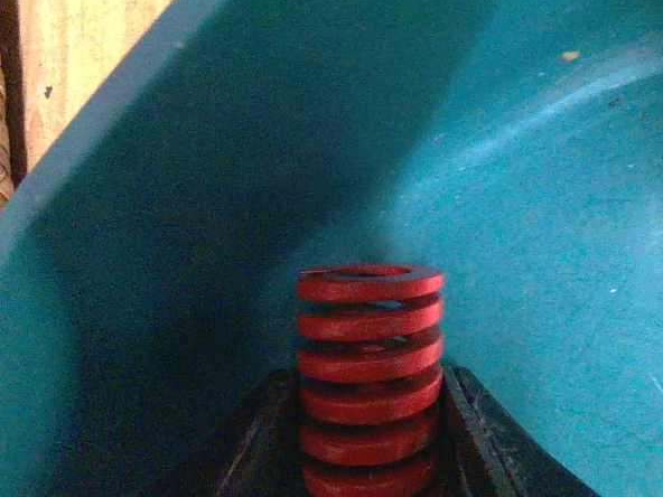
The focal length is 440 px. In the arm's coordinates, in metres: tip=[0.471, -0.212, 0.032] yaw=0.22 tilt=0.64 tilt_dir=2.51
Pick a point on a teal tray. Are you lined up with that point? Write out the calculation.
Teal tray: pixel (539, 183)
Where the gripper would land if it went straight down: (369, 387)
Gap right in the image: about 0.035 m
Gap up in the image: about 0.043 m
Image right, in the arm's axes = (cos(yaw), sin(yaw)) = (cos(0.22), sin(0.22)) = (0.976, 0.218)
Image up, in the arm's axes = (-sin(yaw), cos(yaw)) = (-0.218, 0.976)
Move = gap right * image right + gap up * image up = 0.035 * (0.976, 0.218) + 0.043 * (-0.218, 0.976) = (0.025, 0.050) m
New position = tip + move = (0.471, -0.212) + (0.025, 0.050) = (0.496, -0.162) m
Length of the move = sqrt(0.025^2 + 0.050^2) = 0.056 m
Lined up (within 0.02 m)? 0.056 >= 0.02, so no
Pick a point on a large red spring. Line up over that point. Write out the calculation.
Large red spring: pixel (371, 373)
Where the gripper would land if it went straight down: (369, 387)
Gap right in the image: about 0.009 m
Gap up in the image: about 0.008 m
Image right, in the arm's axes = (cos(yaw), sin(yaw)) = (cos(0.22), sin(0.22)) = (0.976, 0.218)
Image up, in the arm's axes = (-sin(yaw), cos(yaw)) = (-0.218, 0.976)
Move = gap right * image right + gap up * image up = 0.009 * (0.976, 0.218) + 0.008 * (-0.218, 0.976) = (0.007, 0.010) m
New position = tip + move = (0.471, -0.212) + (0.007, 0.010) = (0.478, -0.202) m
Length of the move = sqrt(0.007^2 + 0.010^2) = 0.012 m
Lined up to begin with (within 0.02 m)? 0.012 < 0.02, so yes
